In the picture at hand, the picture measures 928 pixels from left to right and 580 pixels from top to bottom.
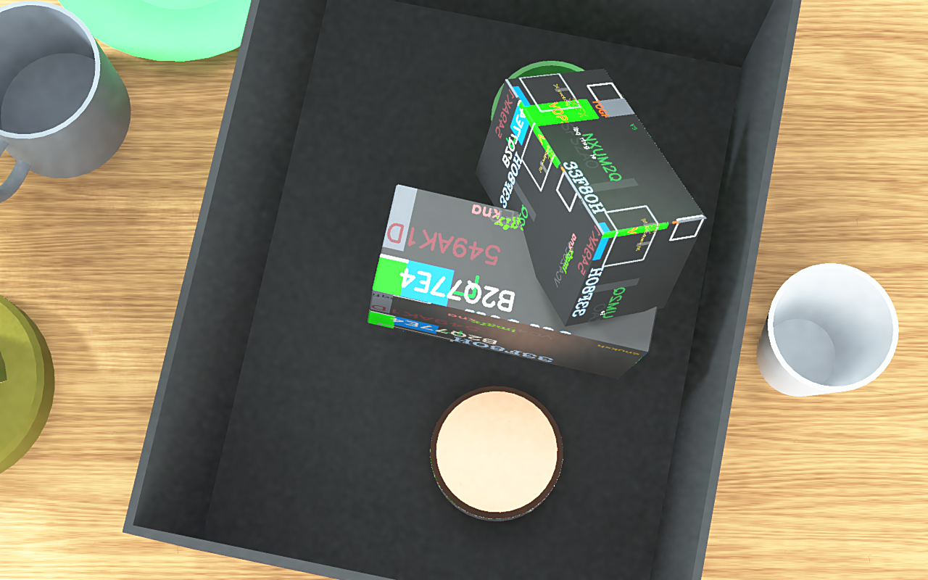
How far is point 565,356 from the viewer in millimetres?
998

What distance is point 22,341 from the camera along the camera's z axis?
1.061 m

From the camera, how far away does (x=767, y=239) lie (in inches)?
43.59

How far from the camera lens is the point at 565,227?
902mm

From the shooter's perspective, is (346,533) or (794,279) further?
(346,533)

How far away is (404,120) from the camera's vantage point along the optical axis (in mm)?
1122

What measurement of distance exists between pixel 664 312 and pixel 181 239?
33.0 centimetres

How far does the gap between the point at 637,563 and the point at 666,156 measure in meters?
0.275

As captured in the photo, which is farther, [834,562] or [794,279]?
[834,562]

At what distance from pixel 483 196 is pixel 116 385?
277 millimetres

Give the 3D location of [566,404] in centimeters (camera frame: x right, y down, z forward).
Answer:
(6.8, 7.6, 108.3)

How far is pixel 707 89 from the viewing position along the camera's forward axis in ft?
3.691

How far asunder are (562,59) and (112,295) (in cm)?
34.7

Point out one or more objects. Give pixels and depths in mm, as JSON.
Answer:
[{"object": "can", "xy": [496, 453], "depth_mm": 1042}]

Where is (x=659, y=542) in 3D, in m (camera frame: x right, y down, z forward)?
(0.125, 0.161, 1.045)

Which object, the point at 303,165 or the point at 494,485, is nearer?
the point at 494,485

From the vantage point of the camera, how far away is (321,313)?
1096 millimetres

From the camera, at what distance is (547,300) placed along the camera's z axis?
3.081 ft
